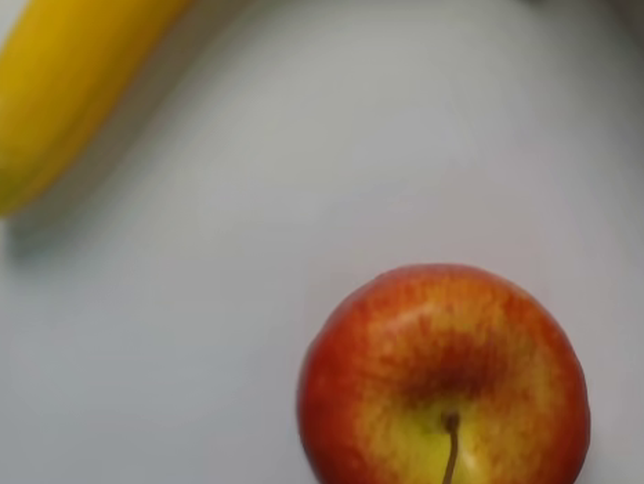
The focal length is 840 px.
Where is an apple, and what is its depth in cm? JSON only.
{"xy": [442, 403], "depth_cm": 21.4}
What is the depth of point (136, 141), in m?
0.276
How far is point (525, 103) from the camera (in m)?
0.267
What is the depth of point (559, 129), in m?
0.267
